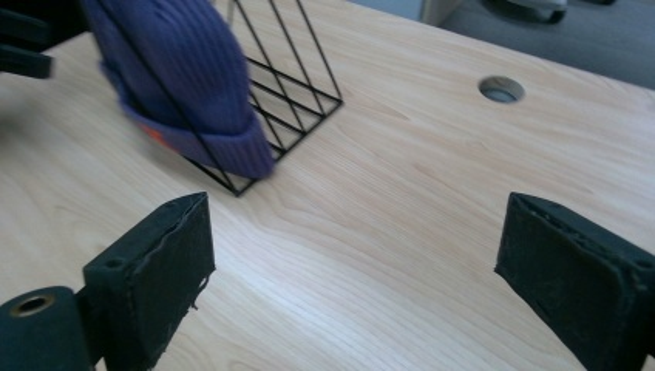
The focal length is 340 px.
* **camera range to the spot at (x=382, y=347) (centimetres):** 22.3
* **viewer distance to the spot at (x=402, y=70) (centimetres):** 40.1
* **camera depth of the spot at (x=56, y=195) (centimetres):** 31.1
* **depth to the spot at (x=572, y=336) (centimetres):** 6.8
* **measured distance the spot at (x=434, y=308) to the spot at (x=402, y=70) (centimetres):** 28.0
* **the spot at (x=434, y=308) distance from viewpoint (centimetres):** 23.6
